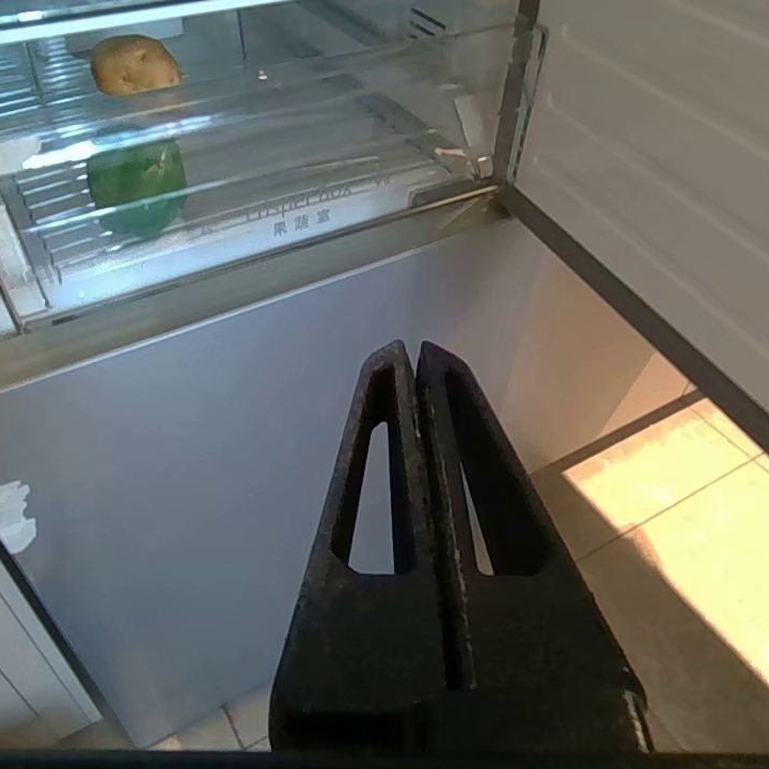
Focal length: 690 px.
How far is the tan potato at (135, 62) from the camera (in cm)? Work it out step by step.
True size: about 6.4 cm
Opposite edges: (91, 71), (173, 56)
Size in the image = sqrt((173 - 91)^2 + (71 - 56)^2) = 83 px
Depth = focal length * true size / size in the image = 690 * 6.4 / 83 = 53.2 cm
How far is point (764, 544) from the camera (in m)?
1.394
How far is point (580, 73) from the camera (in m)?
0.572
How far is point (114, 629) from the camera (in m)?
0.807
